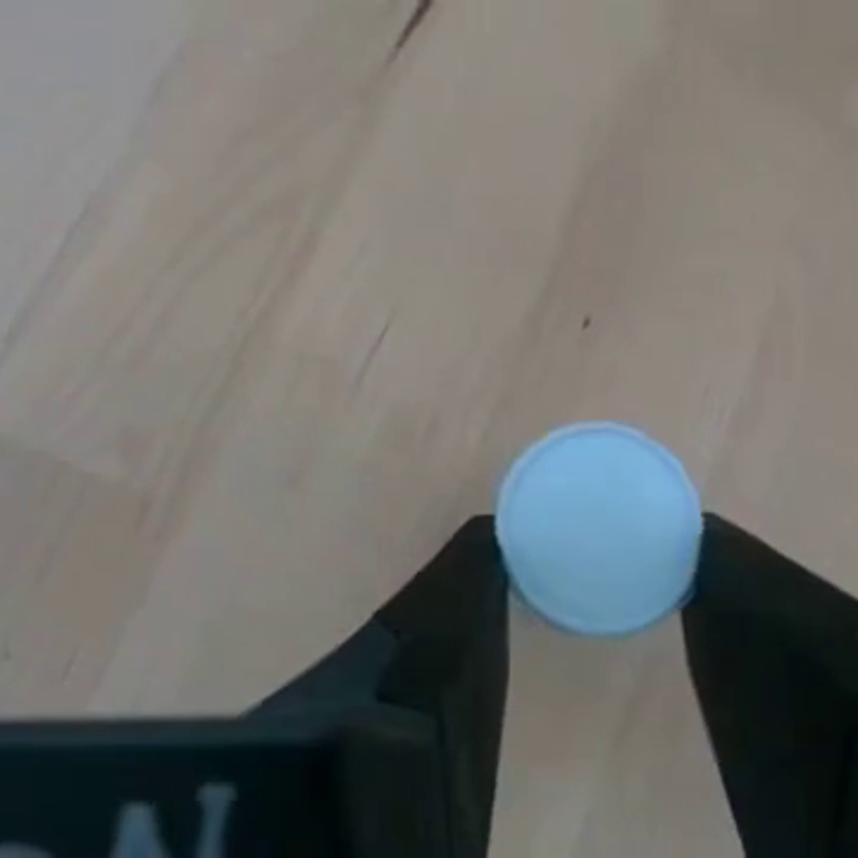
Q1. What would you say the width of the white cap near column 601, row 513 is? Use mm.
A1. 25 millimetres

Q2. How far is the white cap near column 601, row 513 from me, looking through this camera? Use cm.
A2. 9.5 centimetres

